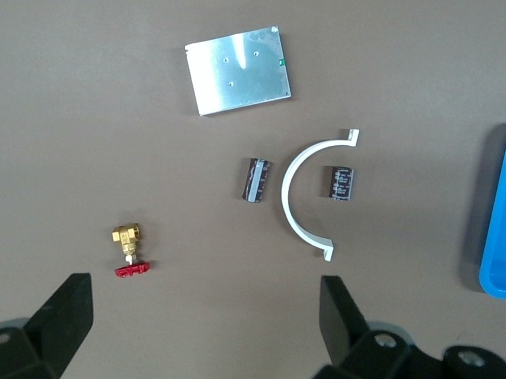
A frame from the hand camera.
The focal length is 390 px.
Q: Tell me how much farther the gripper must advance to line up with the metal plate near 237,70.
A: The axial distance from the jaws to the metal plate near 237,70 is 15.2in.
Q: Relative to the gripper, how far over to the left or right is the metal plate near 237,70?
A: The side offset from the fingertips to the metal plate near 237,70 works out to 0.8in to the right.
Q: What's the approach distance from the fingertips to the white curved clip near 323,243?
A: The along-axis distance from the fingertips to the white curved clip near 323,243 works out to 15.9in.
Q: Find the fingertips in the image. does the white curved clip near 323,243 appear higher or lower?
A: In the image, the white curved clip near 323,243 appears higher than the fingertips.
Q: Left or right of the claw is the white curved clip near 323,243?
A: With the gripper as reference, the white curved clip near 323,243 sits to the right.
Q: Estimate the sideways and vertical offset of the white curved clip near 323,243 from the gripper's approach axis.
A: The alignment correction needed for the white curved clip near 323,243 in gripper coordinates is 5.8in to the right and 4.4in down.
